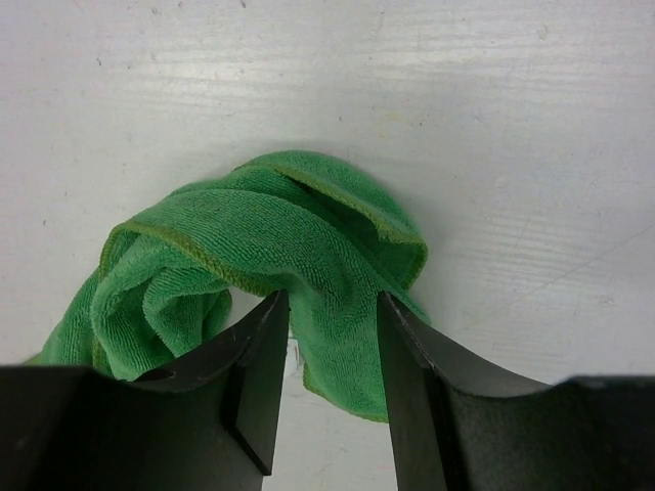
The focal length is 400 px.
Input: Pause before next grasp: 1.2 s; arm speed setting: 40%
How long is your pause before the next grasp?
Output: Your pause before the next grasp is 1.2 s.
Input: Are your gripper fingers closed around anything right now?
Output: No, your two fingers are apart, with their tips over the green cloth.
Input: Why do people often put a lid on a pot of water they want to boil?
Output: A lid keeps heat in, so the water boils sooner.
Input: Is the gripper currently to the right of the towel seen at (257, 230), so that it must move left?
Output: Yes
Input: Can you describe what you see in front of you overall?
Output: A crumpled green towel with stitched edges lies on a pale, slightly marked surface. Two dark gripper fingers reach in from the bottom of the view, and the rest of the surface looks mostly bare.
Input: how far till the fingertips are even with the towel seen at (257, 230)
Output: 0.7 in
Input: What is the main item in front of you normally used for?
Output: It is normally used for drying or wiping things.
